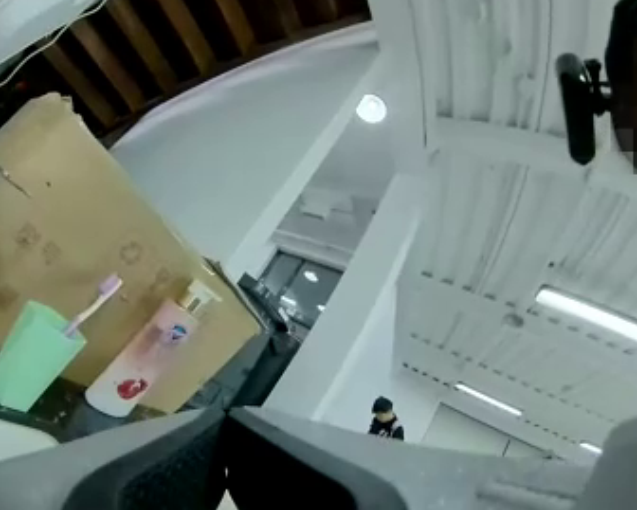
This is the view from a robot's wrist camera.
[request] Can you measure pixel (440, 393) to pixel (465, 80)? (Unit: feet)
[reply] 16.6
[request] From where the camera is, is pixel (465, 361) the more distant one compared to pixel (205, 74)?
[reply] Yes.
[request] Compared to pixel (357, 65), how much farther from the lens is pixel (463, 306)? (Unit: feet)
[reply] 6.9
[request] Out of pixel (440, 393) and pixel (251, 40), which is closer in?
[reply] pixel (251, 40)
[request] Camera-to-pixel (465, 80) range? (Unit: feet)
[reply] 5.5
